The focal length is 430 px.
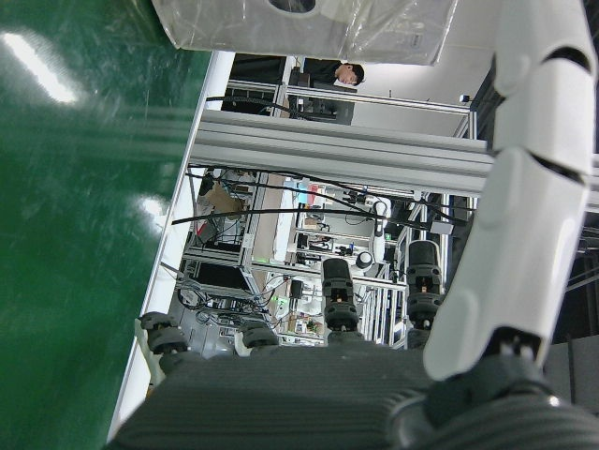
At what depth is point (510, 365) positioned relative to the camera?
7.7cm

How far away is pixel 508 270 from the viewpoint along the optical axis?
0.08m

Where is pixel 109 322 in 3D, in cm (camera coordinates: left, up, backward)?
(11.2, -5.5, -25.4)

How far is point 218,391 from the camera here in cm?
9.0

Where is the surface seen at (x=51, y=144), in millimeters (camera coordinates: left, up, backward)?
(100, 33, -174)

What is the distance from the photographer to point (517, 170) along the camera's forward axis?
0.09 meters

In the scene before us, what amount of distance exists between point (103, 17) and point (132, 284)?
0.512 feet

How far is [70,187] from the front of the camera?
0.635 ft

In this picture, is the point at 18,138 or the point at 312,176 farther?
the point at 312,176

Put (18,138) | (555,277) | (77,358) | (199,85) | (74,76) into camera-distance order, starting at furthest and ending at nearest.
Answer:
1. (199,85)
2. (77,358)
3. (74,76)
4. (18,138)
5. (555,277)

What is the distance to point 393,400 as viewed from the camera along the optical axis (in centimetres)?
8.6

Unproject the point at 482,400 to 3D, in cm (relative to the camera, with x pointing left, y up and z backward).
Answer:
(-3.2, -3.0, -7.7)

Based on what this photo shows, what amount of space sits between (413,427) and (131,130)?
0.728 ft

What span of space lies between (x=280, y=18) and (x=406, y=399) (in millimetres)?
224

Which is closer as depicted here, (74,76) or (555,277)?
(555,277)

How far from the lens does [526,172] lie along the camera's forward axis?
0.275 feet

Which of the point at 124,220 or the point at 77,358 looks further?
the point at 124,220

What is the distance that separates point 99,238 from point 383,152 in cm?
35.2

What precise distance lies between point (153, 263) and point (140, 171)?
7.8 cm

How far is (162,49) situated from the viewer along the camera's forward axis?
274mm

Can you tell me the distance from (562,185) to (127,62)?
220mm

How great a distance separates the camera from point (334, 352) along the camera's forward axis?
0.11 meters

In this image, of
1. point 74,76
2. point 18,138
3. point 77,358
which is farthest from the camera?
point 77,358
